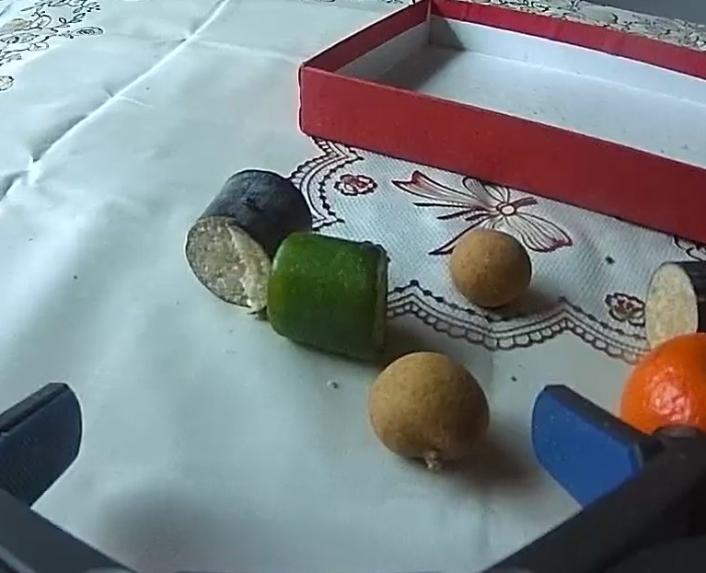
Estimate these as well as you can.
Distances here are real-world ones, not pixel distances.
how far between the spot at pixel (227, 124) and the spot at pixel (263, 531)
22.9cm
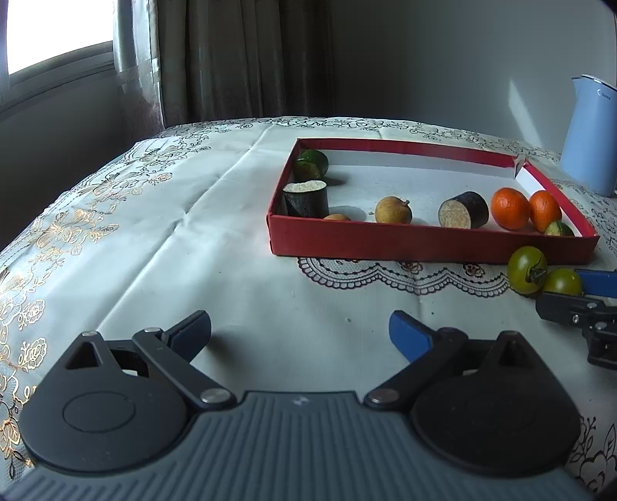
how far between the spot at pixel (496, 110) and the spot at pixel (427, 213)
98.5cm
